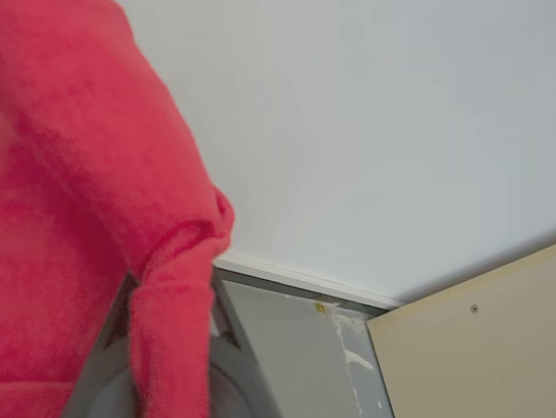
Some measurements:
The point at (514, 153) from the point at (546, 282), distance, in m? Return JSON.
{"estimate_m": 0.202}
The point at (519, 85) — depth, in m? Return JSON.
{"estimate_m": 0.530}
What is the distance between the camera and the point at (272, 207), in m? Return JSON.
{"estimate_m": 0.599}
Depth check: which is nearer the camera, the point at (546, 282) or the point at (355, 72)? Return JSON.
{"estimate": "point at (355, 72)"}
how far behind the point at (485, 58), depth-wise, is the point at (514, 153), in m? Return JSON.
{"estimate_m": 0.114}
